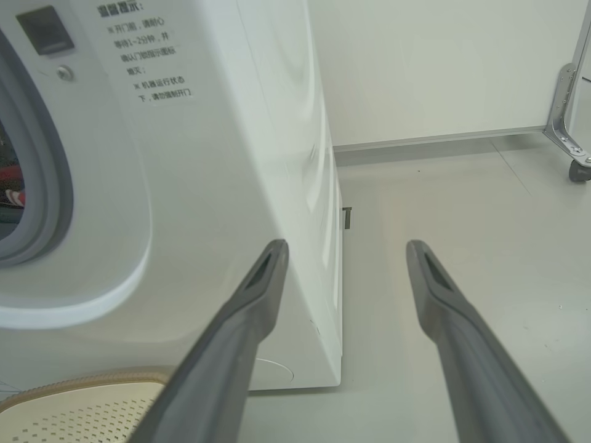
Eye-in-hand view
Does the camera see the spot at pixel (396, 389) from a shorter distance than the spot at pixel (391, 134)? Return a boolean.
true

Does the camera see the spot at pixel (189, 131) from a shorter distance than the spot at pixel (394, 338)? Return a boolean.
true

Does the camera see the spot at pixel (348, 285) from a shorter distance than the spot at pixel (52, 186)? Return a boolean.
false

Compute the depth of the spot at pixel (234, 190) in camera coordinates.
17.9 cm

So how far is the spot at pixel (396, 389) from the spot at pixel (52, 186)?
41.1 cm

